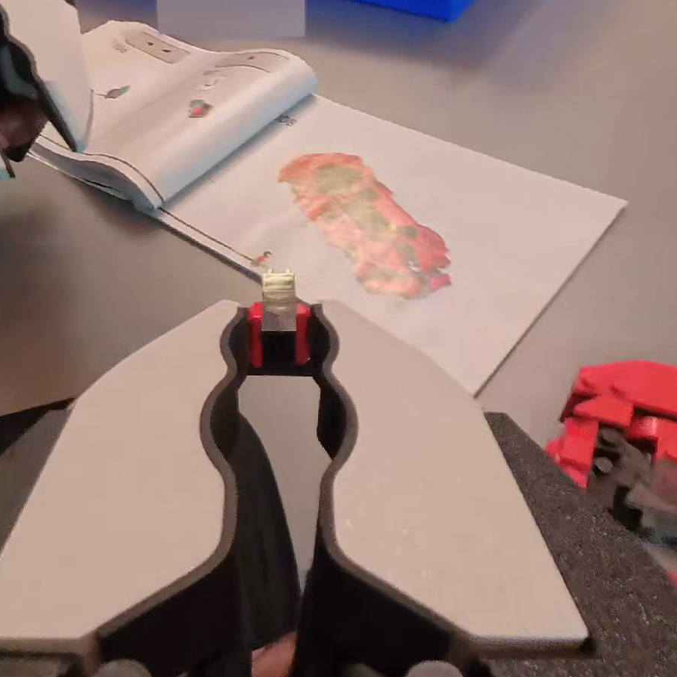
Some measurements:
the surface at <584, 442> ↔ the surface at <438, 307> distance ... 0.089m
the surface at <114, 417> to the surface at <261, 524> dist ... 0.103m
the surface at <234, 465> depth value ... 0.194m
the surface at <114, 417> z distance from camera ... 0.090m
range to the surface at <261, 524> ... 0.182m
